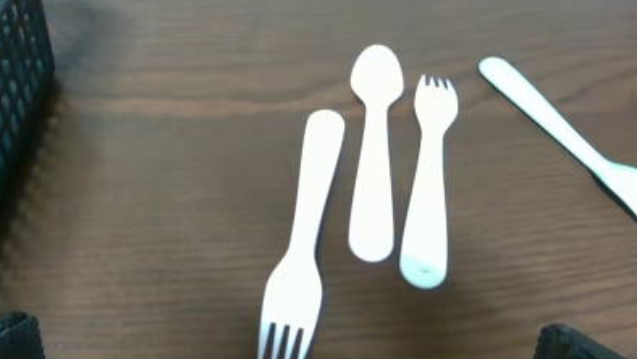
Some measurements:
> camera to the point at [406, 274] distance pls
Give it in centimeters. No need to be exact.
I'd say 25 cm.
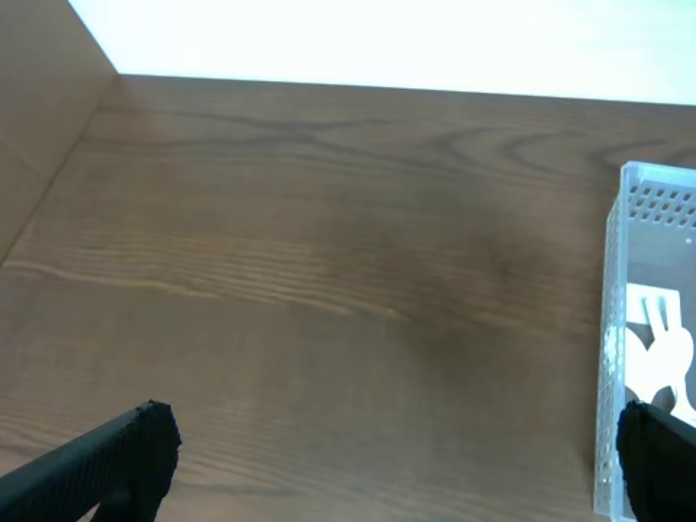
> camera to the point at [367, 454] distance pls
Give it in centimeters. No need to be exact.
I'd say 45 cm.
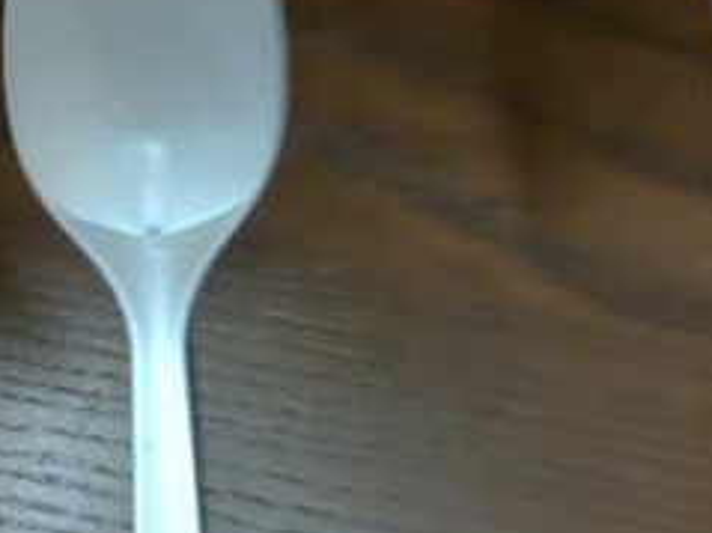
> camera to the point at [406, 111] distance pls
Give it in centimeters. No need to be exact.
I'd say 14 cm.
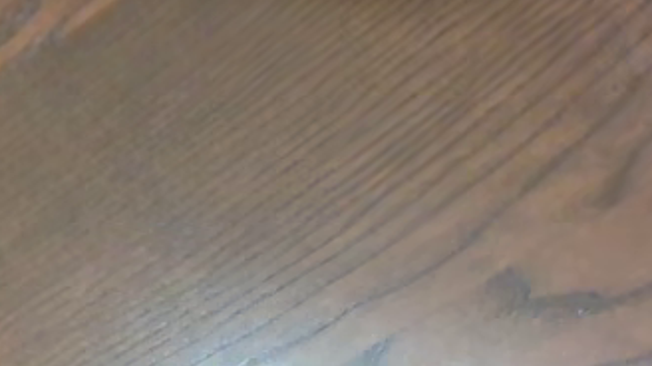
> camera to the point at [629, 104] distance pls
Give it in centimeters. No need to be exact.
I'd say 27 cm.
